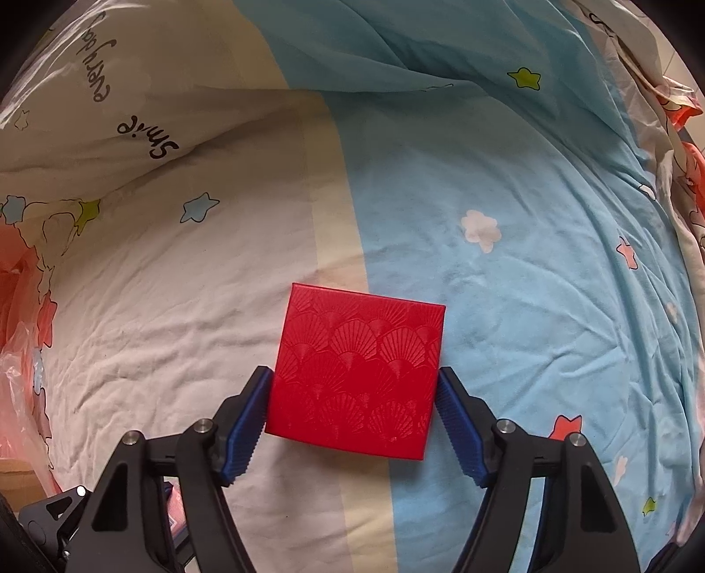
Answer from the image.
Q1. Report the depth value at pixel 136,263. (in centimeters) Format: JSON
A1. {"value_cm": 16.5}

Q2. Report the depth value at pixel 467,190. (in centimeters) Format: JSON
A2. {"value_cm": 15.9}

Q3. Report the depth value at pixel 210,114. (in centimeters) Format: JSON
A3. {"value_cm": 15.2}

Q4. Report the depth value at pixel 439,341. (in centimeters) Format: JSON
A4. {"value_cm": 10.6}

